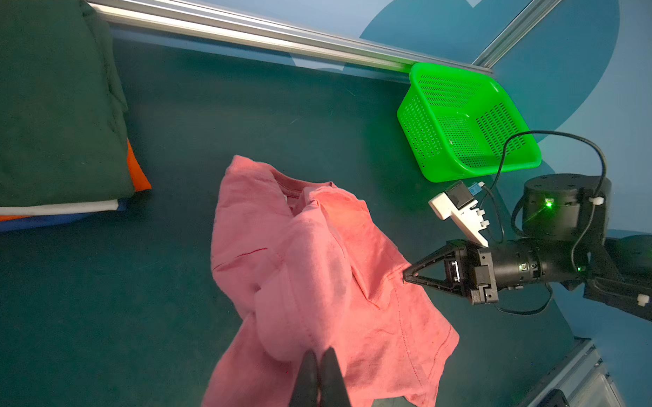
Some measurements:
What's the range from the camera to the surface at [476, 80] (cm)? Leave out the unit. 64.1
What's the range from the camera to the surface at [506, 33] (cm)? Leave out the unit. 65.4
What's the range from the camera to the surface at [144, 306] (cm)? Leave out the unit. 25.4
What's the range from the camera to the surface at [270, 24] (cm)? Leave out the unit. 40.2
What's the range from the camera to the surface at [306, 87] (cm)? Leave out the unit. 50.0
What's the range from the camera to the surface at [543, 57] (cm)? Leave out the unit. 61.8
